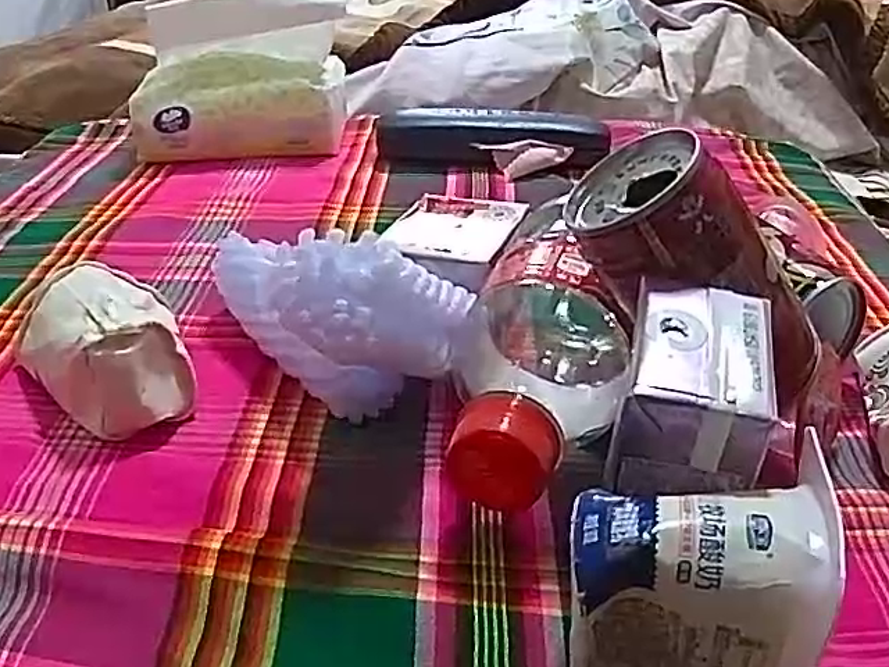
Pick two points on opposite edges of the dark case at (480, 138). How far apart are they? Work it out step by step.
Actual size ≈ 14.4 cm
Opposite edges: (376, 136), (610, 141)
Size in the image = √((610 − 376)² + (141 − 136)²) = 234 px
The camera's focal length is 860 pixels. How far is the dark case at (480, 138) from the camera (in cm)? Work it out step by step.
Depth = focal length × actual size / size in the image = 860 × 14.4 / 234 = 52.9 cm
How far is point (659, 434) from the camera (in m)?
0.195
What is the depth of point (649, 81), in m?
0.813
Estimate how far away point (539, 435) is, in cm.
22.8
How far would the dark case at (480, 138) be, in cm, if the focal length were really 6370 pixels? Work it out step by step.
Depth = focal length × actual size / size in the image = 6370 × 14.4 / 234 = 392.0 cm
